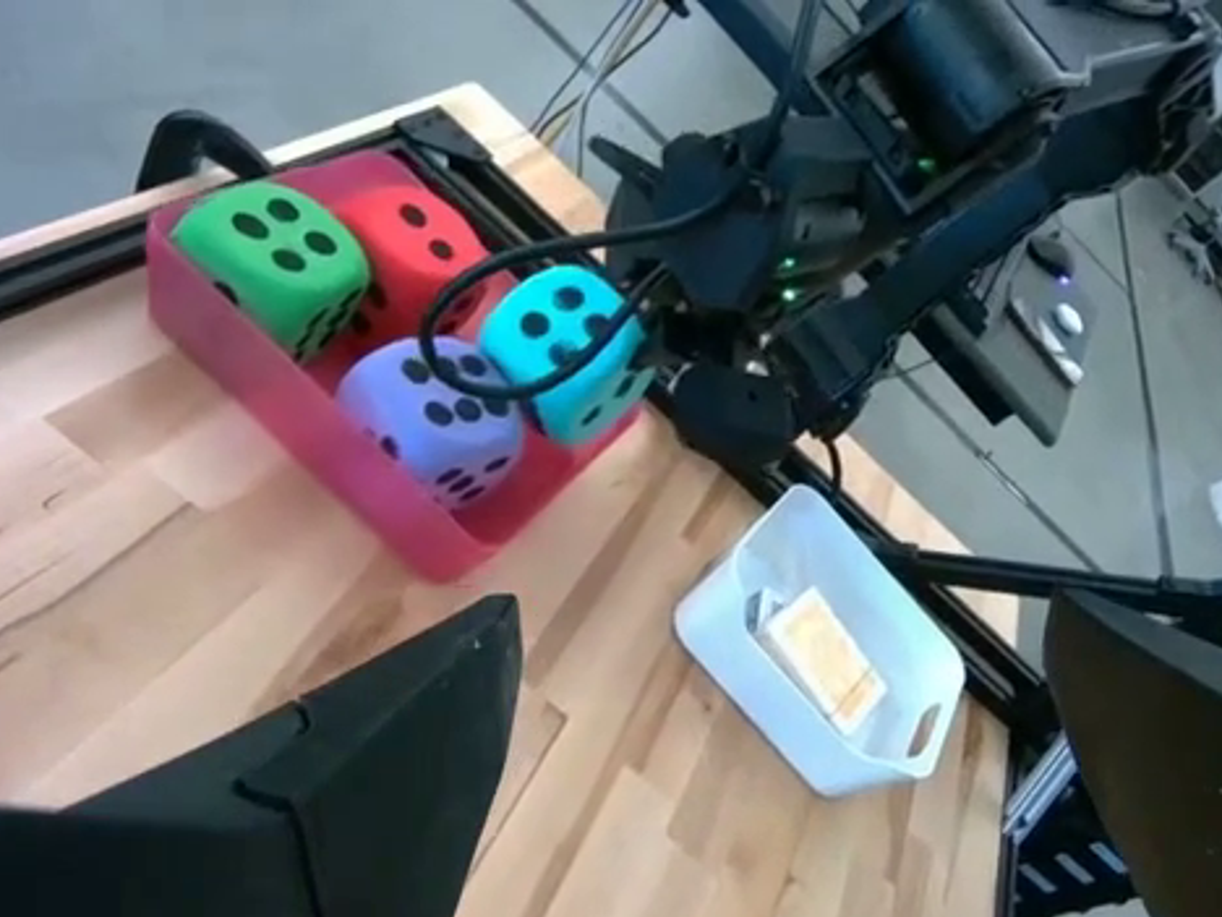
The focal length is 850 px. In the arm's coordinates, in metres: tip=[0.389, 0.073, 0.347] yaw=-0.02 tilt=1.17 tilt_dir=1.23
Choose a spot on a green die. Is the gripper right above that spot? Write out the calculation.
Green die: at (265, 254)
Going straight down, the gripper lands: below the image
Error right in the image: about -0.104 m
Error up in the image: about 0.321 m
Image right, in the arm's axes = (cos(yaw), sin(yaw)) = (cos(-0.02), sin(-0.02)) = (1.000, -0.020)
Image up, in the arm's axes = (-sin(yaw), cos(yaw)) = (0.020, 1.000)
Move = error right * image right + error up * image up = -0.104 * (1.000, -0.020) + 0.321 * (0.020, 1.000) = (-0.098, 0.323) m
Goal = tip + move = (0.389, 0.073) + (-0.098, 0.323) = (0.291, 0.396) m
Length of the move = sqrt((-0.098)^2 + 0.323^2) = 0.338 m
Lined up (within 0.02 m)? 0.338 >= 0.02, so no
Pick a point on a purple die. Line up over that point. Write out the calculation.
Purple die: at (437, 427)
Going straight down, the gripper lands: below the image
Error right in the image: about 0.007 m
Error up in the image: about 0.260 m
Image right, in the arm's axes = (cos(yaw), sin(yaw)) = (cos(-0.02), sin(-0.02)) = (1.000, -0.020)
Image up, in the arm's axes = (-sin(yaw), cos(yaw)) = (0.020, 1.000)
Move = error right * image right + error up * image up = 0.007 * (1.000, -0.020) + 0.260 * (0.020, 1.000) = (0.012, 0.260) m
Goal = tip + move = (0.389, 0.073) + (0.012, 0.260) = (0.401, 0.333) m
Length of the move = sqrt(0.012^2 + 0.260^2) = 0.260 m
Lined up already (within 0.02 m)? 0.260 >= 0.02, so no
